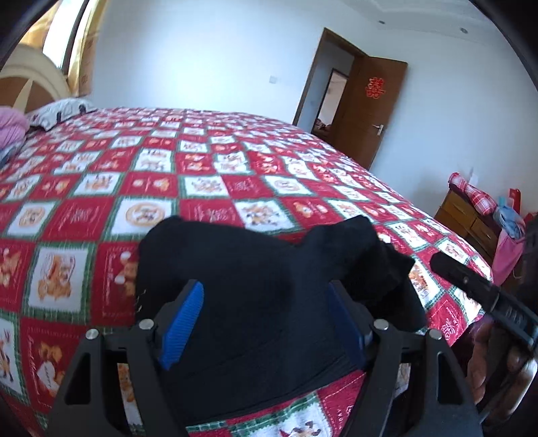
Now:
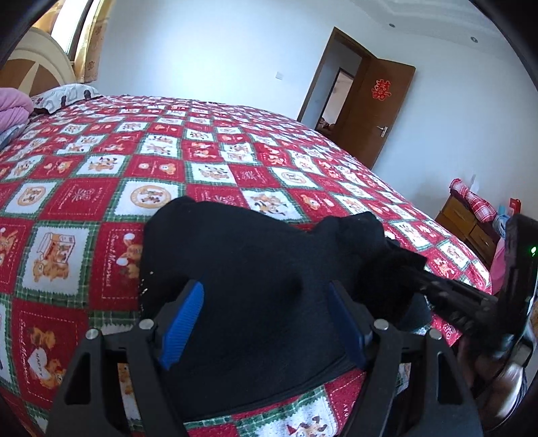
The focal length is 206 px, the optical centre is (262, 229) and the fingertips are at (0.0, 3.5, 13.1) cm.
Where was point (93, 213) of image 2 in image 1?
[91, 234]
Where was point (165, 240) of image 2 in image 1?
[157, 260]
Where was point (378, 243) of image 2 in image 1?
[371, 248]
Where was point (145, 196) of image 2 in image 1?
[140, 214]
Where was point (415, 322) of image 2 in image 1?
[411, 325]
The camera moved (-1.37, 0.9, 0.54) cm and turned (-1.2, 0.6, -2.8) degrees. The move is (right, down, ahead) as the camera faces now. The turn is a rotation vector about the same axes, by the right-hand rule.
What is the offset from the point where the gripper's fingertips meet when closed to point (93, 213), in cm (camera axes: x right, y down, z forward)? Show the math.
Same point in image 1: (91, 234)
Lens distortion: too large to triangulate
Depth by eye ≈ 16.7 cm
Right of the camera ≈ -18.3 cm
Down from the camera ≈ -1.7 cm
Offset = (right, down, depth) - fingertips = (-18.3, -1.7, 16.7) - (0.0, 3.5, 13.1) = (-18.3, -5.2, 3.6) cm
Would closing now pinch that exact spot? no
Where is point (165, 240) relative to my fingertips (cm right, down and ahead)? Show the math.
Same point in image 1: (157, 260)
Lens distortion: too large to triangulate
Depth by eye ≈ 14.5 cm
Right of the camera ≈ -7.4 cm
Down from the camera ≈ 0.9 cm
Offset = (right, down, depth) - fingertips = (-7.4, 0.9, 14.5) - (0.0, 3.5, 13.1) = (-7.4, -2.6, 1.4) cm
Would closing now pinch that exact spot? no
